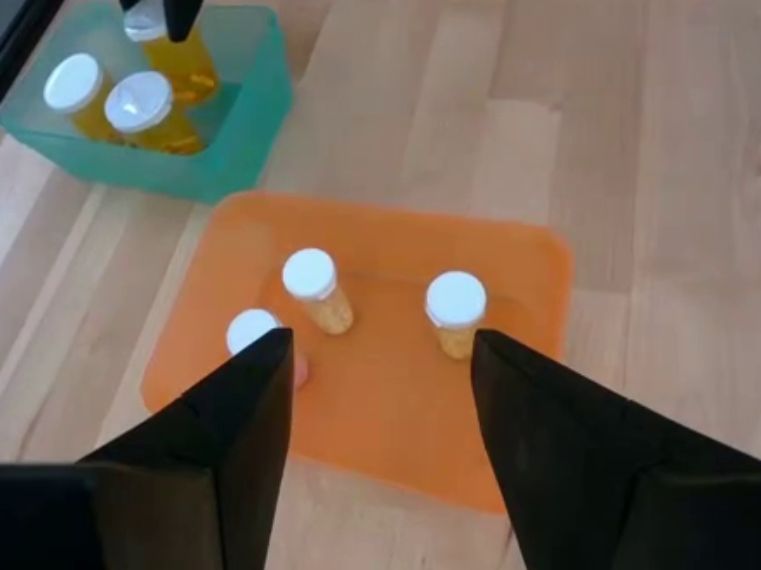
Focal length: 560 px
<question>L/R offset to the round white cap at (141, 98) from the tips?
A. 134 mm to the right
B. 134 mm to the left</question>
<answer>B</answer>
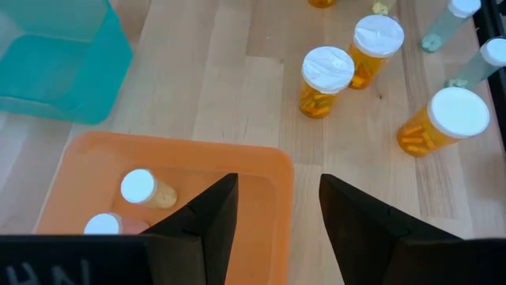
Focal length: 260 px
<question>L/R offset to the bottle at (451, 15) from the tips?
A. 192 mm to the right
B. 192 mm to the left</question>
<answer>A</answer>
